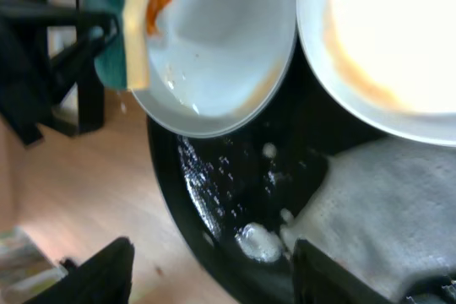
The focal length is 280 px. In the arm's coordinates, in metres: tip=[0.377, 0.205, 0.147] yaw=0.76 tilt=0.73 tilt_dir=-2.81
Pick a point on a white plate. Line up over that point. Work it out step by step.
White plate: pixel (221, 51)
Spot straight below the gripper: (336, 173)
Error right in the image ≈ -0.104 m
Error up in the image ≈ 0.102 m
Image right, in the arm's axes = (cos(yaw), sin(yaw)) = (cos(0.76), sin(0.76)) = (0.725, 0.689)
Image up, in the arm's axes = (-sin(yaw), cos(yaw)) = (-0.689, 0.725)
Move = error right · image right + error up · image up = -0.104 · (0.725, 0.689) + 0.102 · (-0.689, 0.725) = (-0.146, 0.002) m
Target = tip + move = (0.377, 0.205) + (-0.146, 0.002) = (0.231, 0.207) m
Length of the move = √((-0.146)² + 0.002²) = 0.146 m
Lined up before moving (within 0.02 m)? 0.146 ≥ 0.02, so no
